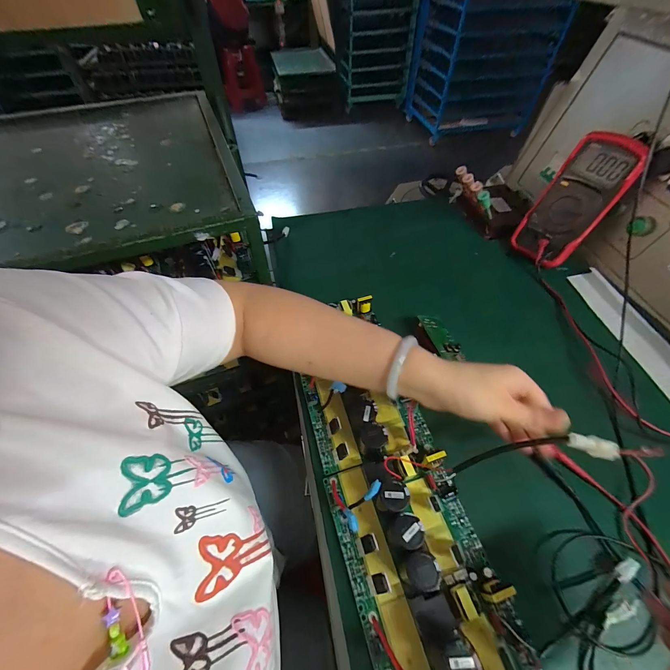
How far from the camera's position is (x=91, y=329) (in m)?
0.197

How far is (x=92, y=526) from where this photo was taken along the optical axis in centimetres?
17.4

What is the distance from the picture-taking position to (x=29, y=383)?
0.561 ft

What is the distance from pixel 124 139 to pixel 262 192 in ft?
6.293

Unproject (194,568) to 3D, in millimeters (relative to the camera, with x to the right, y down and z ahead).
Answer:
(-101, 169, 220)

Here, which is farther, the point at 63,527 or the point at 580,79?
the point at 580,79

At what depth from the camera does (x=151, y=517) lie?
20.5 centimetres

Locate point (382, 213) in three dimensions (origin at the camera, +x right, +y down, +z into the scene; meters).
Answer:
(0.101, -0.258, 0.648)

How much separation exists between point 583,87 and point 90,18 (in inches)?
35.96

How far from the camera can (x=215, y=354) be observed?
0.292 meters

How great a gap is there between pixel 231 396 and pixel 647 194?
2.904 ft

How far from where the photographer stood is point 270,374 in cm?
76.5

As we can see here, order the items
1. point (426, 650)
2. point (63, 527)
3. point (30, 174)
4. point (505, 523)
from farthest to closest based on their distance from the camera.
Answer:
point (30, 174) > point (505, 523) > point (426, 650) > point (63, 527)

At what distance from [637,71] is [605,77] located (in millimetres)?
44

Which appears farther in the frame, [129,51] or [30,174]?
[129,51]

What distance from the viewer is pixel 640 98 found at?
0.509m

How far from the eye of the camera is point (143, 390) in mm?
229

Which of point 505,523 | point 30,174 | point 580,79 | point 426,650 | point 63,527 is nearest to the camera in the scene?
point 63,527

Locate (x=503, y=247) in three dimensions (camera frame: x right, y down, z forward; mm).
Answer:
(328, -171, 593)

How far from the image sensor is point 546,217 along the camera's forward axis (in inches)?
21.06

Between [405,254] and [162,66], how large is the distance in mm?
2422

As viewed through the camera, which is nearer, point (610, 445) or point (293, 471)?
point (610, 445)

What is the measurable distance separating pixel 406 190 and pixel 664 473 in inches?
39.07
